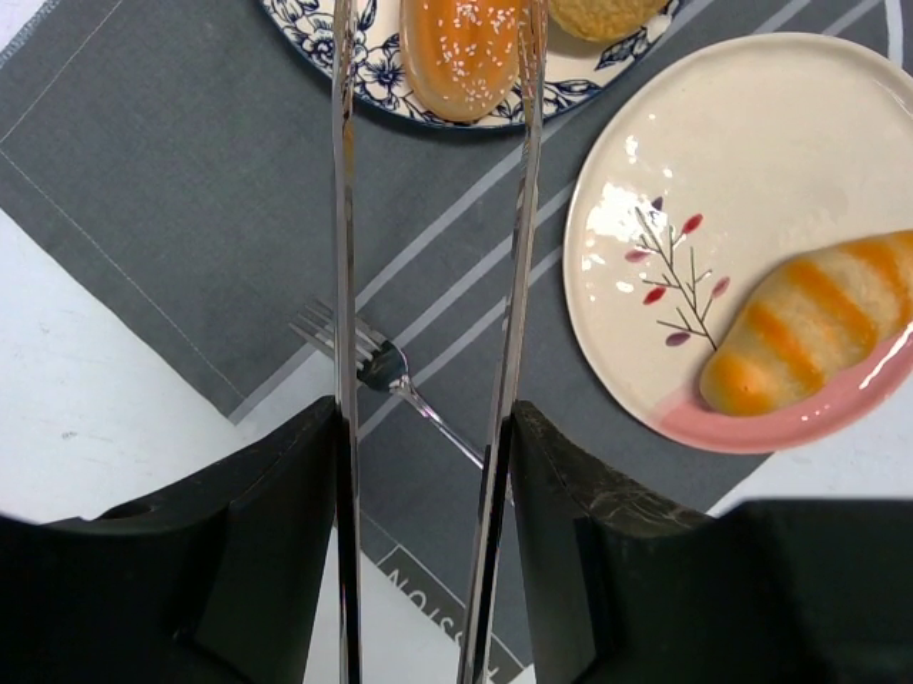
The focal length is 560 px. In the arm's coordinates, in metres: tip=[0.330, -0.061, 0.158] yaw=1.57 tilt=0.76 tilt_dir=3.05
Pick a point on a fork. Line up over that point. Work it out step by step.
Fork: pixel (385, 372)
Spot straight below the gripper: (413, 345)
Offset right in the picture ≈ -0.015 m
Offset up in the picture ≈ -0.014 m
Picture right, in the arm's axes = (cos(yaw), sin(yaw)) = (cos(1.57), sin(1.57)) = (0.001, 1.000)
Picture up, in the arm's axes = (-sin(yaw), cos(yaw)) = (-1.000, 0.001)
Move = offset right × picture right + offset up × picture up = -0.015 × (0.001, 1.000) + (-0.014) × (-1.000, 0.001) = (0.014, -0.015) m
New position = tip + move = (0.330, -0.061) + (0.014, -0.015) = (0.344, -0.076) m
Distance to move = √(0.014² + (-0.015)²) = 0.021 m
Lined up to begin with (within 0.02 m)? 0.021 ≥ 0.02, so no
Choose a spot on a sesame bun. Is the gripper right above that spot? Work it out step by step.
Sesame bun: pixel (457, 50)
Spot straight below the gripper: (413, 345)
Offset right in the picture ≈ 0.017 m
Offset up in the picture ≈ 0.125 m
Picture right, in the arm's axes = (cos(yaw), sin(yaw)) = (cos(1.57), sin(1.57)) = (0.001, 1.000)
Picture up, in the arm's axes = (-sin(yaw), cos(yaw)) = (-1.000, 0.001)
Move = offset right × picture right + offset up × picture up = 0.017 × (0.001, 1.000) + 0.125 × (-1.000, 0.001) = (-0.125, 0.017) m
New position = tip + move = (0.330, -0.061) + (-0.125, 0.017) = (0.205, -0.044) m
Distance to move = √((-0.125)² + 0.017²) = 0.126 m
Lined up (within 0.02 m)? 0.126 ≥ 0.02, so no
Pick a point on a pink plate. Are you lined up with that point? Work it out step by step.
Pink plate: pixel (742, 143)
Spot straight below the gripper: (413, 345)
Offset right in the picture ≈ 0.164 m
Offset up in the picture ≈ 0.101 m
Picture right, in the arm's axes = (cos(yaw), sin(yaw)) = (cos(1.57), sin(1.57)) = (0.001, 1.000)
Picture up, in the arm's axes = (-sin(yaw), cos(yaw)) = (-1.000, 0.001)
Move = offset right × picture right + offset up × picture up = 0.164 × (0.001, 1.000) + 0.101 × (-1.000, 0.001) = (-0.101, 0.164) m
New position = tip + move = (0.330, -0.061) + (-0.101, 0.164) = (0.229, 0.103) m
Distance to move = √((-0.101)² + 0.164²) = 0.193 m
Lined up (within 0.02 m)? 0.193 ≥ 0.02, so no
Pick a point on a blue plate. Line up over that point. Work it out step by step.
Blue plate: pixel (370, 71)
Spot straight below the gripper: (413, 345)
Offset right in the picture ≈ -0.020 m
Offset up in the picture ≈ 0.129 m
Picture right, in the arm's axes = (cos(yaw), sin(yaw)) = (cos(1.57), sin(1.57)) = (0.001, 1.000)
Picture up, in the arm's axes = (-sin(yaw), cos(yaw)) = (-1.000, 0.001)
Move = offset right × picture right + offset up × picture up = -0.020 × (0.001, 1.000) + 0.129 × (-1.000, 0.001) = (-0.129, -0.020) m
New position = tip + move = (0.330, -0.061) + (-0.129, -0.020) = (0.201, -0.081) m
Distance to move = √((-0.129)² + (-0.020)²) = 0.131 m
Lined up to begin with (within 0.02 m)? 0.131 ≥ 0.02, so no
